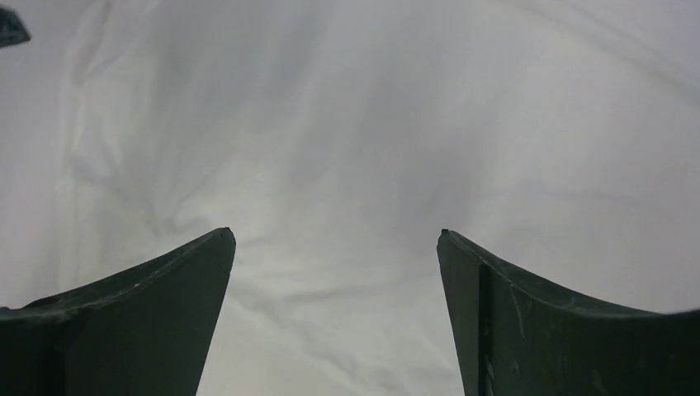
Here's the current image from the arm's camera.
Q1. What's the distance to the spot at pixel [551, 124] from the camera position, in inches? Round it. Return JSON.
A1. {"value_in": 10}

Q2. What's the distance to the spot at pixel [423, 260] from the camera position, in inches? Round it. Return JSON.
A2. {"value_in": 11}

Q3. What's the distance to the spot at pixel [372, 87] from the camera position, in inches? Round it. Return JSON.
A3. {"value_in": 11}

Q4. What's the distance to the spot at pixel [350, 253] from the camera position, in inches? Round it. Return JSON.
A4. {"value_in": 11}

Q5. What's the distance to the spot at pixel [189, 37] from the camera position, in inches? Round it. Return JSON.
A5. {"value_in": 13}

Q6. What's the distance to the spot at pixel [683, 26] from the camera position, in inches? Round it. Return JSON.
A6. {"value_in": 9}

